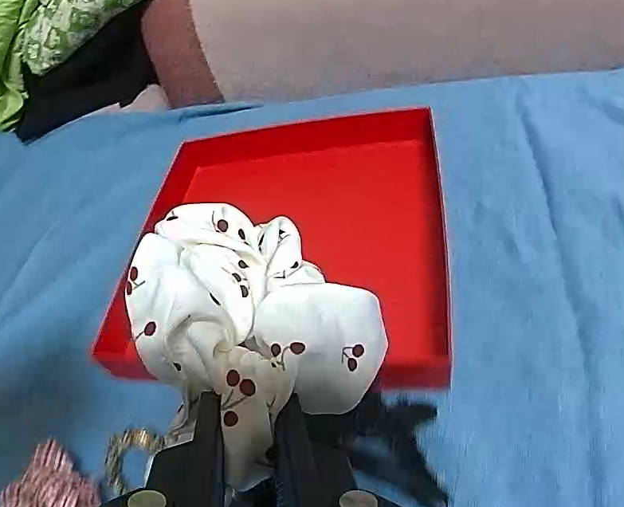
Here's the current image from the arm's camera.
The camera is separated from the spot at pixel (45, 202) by 510 mm.
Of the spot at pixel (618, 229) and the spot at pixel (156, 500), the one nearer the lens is the spot at pixel (156, 500).
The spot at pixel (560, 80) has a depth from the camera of 451 mm.
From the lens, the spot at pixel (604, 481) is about 207 mm away.
